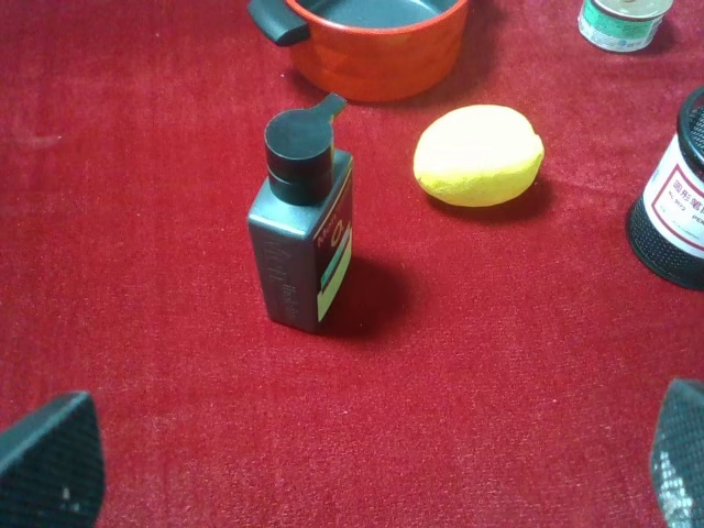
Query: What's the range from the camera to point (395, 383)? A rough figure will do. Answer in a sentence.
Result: I'd say 38cm.
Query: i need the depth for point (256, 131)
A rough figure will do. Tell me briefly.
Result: 49cm.
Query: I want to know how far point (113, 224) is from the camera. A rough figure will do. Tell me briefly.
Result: Estimated at 44cm.
